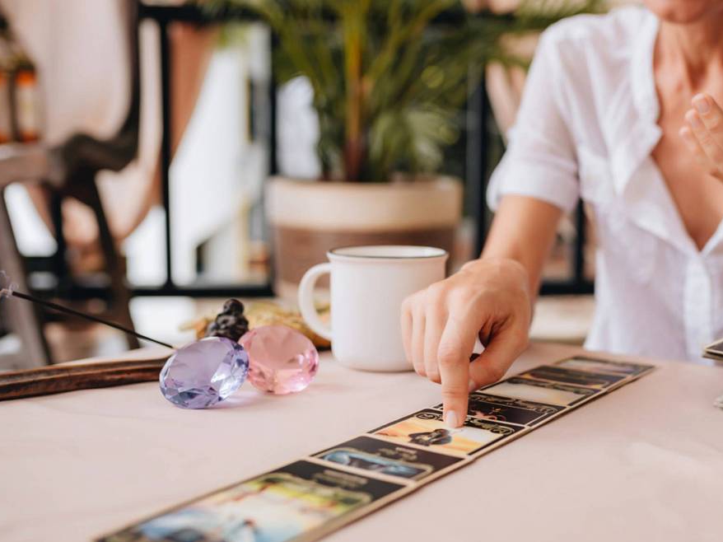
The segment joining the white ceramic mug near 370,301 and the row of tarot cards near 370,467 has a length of 20.7cm.
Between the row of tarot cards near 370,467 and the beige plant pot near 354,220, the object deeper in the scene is the beige plant pot.
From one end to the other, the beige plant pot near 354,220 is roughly 33.3cm.
